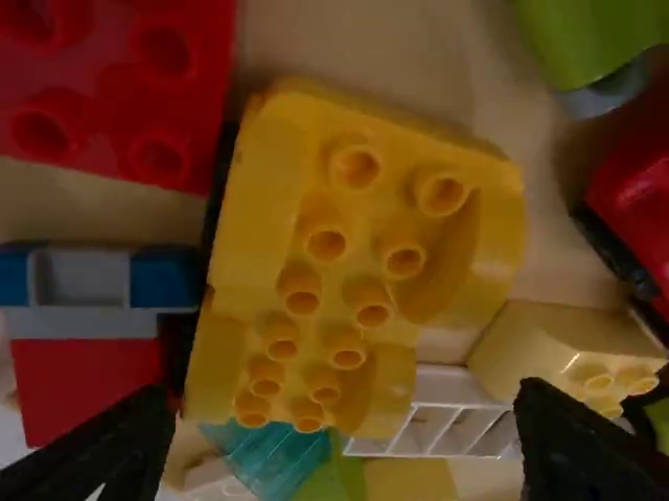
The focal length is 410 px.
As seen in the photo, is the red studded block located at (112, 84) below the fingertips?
No.

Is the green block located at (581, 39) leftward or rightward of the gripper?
I'd say right.

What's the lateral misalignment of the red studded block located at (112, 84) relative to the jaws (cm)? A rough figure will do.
From here, 3cm to the left.

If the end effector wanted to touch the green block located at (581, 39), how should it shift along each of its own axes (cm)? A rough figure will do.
You'd move 4cm to the right, 8cm up and 1cm forward.

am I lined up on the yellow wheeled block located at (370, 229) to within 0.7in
no

